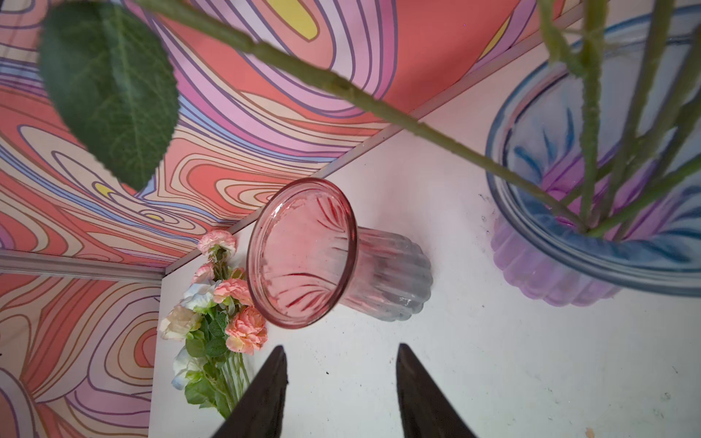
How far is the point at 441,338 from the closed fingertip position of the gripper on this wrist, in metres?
0.254

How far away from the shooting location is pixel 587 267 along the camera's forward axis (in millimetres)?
91

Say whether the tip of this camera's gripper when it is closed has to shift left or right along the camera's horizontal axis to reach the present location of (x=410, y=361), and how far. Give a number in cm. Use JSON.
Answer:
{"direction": "right", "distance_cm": 2.5}

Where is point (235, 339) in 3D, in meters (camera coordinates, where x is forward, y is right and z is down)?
(0.419, -0.172, 0.194)

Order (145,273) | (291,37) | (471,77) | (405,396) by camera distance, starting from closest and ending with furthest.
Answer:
(405,396), (291,37), (471,77), (145,273)

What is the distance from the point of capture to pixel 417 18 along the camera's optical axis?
0.305 metres

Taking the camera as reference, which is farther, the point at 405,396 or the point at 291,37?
the point at 291,37

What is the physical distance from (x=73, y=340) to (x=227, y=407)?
1.434 ft

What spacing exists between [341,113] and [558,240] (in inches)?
14.06

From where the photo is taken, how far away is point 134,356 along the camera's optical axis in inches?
25.24

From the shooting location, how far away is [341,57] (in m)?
0.327

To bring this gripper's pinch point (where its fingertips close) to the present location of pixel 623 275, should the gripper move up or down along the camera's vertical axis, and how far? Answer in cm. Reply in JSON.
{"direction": "up", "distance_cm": 3.2}

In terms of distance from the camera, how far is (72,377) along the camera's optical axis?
21.27 inches

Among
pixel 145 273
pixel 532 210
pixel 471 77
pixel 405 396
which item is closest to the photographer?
pixel 405 396

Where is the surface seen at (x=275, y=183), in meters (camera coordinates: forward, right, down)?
(0.518, -0.129, -0.068)

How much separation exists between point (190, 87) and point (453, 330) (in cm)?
44.1

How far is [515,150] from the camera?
11.6cm

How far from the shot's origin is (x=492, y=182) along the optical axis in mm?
112

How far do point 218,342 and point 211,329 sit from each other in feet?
0.081

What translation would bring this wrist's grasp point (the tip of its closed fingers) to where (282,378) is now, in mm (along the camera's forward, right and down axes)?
(-9, -18, 2)

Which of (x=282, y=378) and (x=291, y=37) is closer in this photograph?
(x=282, y=378)

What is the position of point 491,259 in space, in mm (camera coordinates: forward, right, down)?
(288, 184, 46)

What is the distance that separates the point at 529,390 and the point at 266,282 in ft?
0.911

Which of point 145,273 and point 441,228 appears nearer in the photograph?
point 441,228

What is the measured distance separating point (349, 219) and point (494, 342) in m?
0.236

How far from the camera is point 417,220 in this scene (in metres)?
0.349

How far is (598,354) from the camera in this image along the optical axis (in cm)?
22.5
